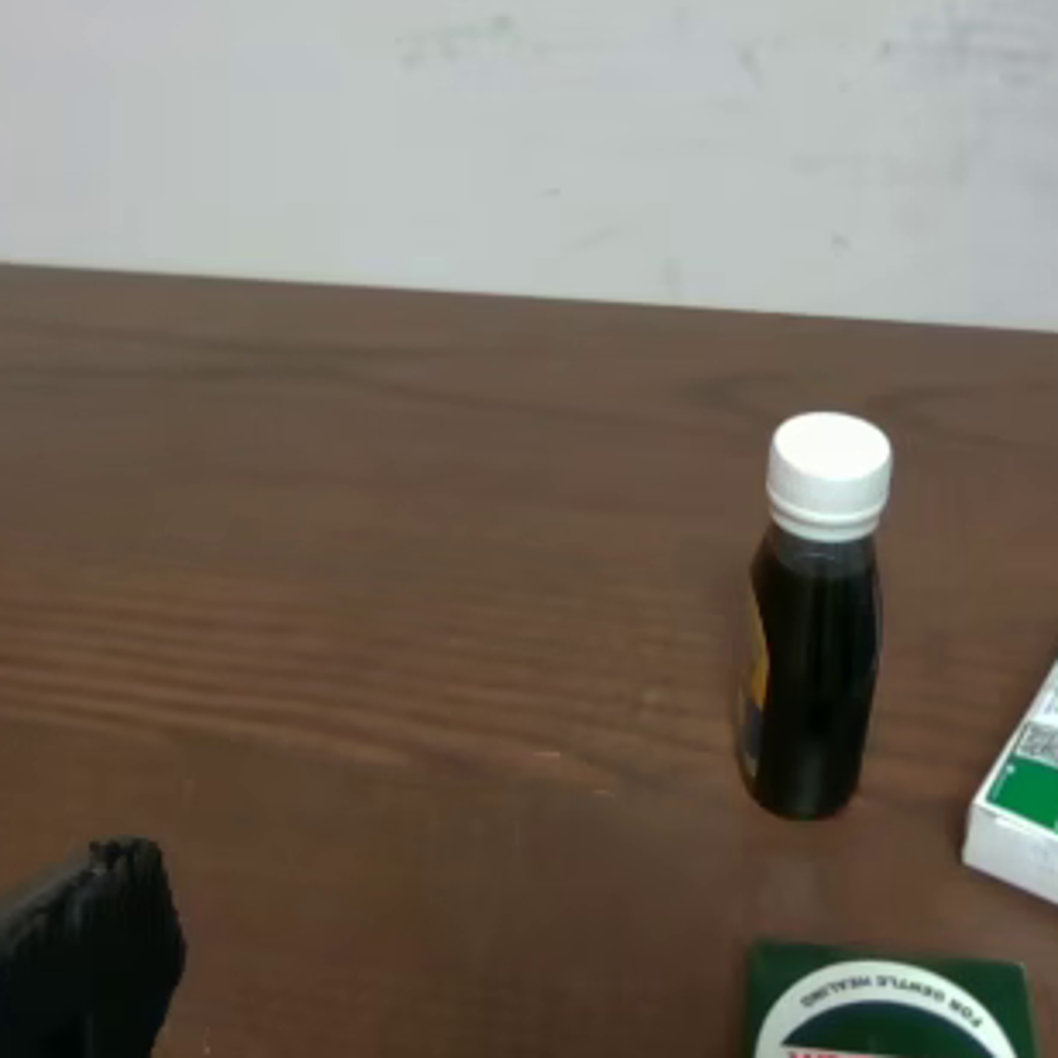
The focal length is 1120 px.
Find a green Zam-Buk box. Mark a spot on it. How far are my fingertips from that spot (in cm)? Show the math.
Where the fingertips would meet: pixel (666, 888), depth ≈ 9.5 cm
Green Zam-Buk box: pixel (881, 1028), depth ≈ 23.6 cm
Forward = object depth − fingertip depth = 23.6 − 9.5 = 14.1 cm
Right of the fingertips ≈ 4.4 cm
Down from the fingertips ≈ 8.0 cm
Straight-line distance = √(forward² + right² + down²) = √(14.1² + 4.4² + 8.0²) = 16.8 cm
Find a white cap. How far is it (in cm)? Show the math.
Pixel: (826, 451)
Opposite edges: (820, 541), (836, 415)
Size in the image = √((836 − 820)² + (541 − 415)²) = 127 px
Real size ≈ 3.2 cm
Distance = focal length × real size ÷ size in the image = 1120 × 3.2 ÷ 127 = 28.2 cm
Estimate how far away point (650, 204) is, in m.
0.59
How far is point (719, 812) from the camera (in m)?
0.32
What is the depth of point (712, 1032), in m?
0.26
